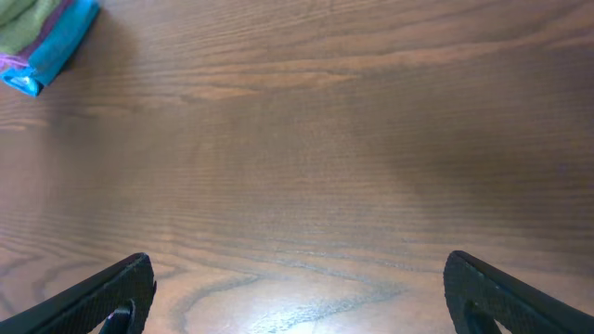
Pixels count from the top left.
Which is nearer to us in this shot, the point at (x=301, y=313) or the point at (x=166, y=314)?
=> The point at (x=301, y=313).
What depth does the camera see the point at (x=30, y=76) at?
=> Around 45.1 centimetres.
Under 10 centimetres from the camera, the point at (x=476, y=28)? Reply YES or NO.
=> NO.
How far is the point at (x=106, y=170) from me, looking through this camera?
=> Around 36.6 centimetres.
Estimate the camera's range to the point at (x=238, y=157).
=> Around 30.0 centimetres.
